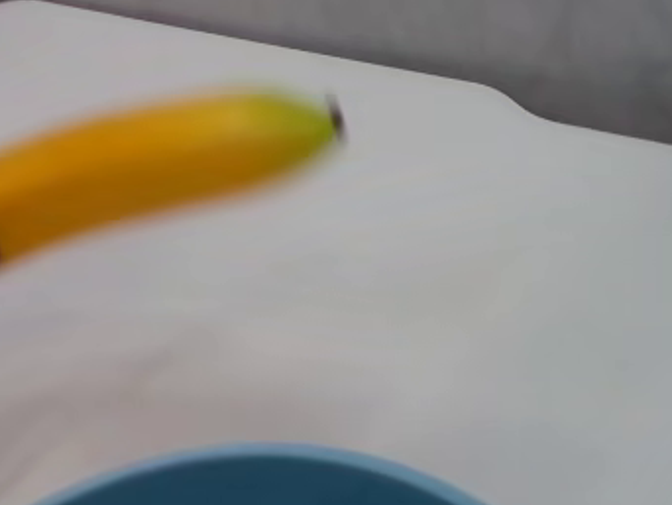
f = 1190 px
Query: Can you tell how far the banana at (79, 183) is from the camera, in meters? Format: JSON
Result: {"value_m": 0.341}
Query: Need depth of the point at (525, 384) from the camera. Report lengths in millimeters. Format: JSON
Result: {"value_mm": 436}
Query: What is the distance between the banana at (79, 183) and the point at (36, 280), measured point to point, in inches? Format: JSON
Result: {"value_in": 8.3}
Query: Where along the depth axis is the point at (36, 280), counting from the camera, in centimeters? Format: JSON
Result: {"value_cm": 54.1}
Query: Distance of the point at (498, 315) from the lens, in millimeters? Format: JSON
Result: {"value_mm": 474}
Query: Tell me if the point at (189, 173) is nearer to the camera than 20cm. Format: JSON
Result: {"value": false}
